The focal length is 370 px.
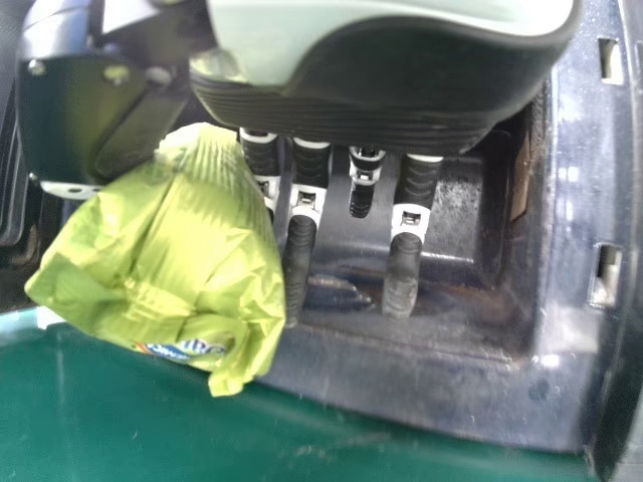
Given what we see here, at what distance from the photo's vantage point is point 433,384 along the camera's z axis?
0.15 m

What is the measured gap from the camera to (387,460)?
0.14m

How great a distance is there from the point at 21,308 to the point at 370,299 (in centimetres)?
28.0

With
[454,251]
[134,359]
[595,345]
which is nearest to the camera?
[595,345]

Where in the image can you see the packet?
[181, 261]

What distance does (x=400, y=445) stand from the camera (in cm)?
15.7

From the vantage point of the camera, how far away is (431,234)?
1.457 ft

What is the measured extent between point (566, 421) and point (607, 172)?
4.11 inches

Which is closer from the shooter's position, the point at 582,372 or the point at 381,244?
the point at 582,372

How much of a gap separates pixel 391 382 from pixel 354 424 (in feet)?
0.12

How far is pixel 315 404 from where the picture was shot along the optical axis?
18.3 cm

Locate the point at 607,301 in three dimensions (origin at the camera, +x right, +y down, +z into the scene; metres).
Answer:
(0.103, 0.026, 0.128)

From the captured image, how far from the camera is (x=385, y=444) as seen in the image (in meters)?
0.16

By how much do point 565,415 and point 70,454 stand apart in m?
0.20

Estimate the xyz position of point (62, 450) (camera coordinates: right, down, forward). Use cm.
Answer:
(-11.4, 8.6, 10.6)

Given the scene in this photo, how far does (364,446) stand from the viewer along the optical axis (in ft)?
0.51

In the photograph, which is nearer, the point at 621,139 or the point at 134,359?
the point at 621,139

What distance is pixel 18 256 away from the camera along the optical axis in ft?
0.66
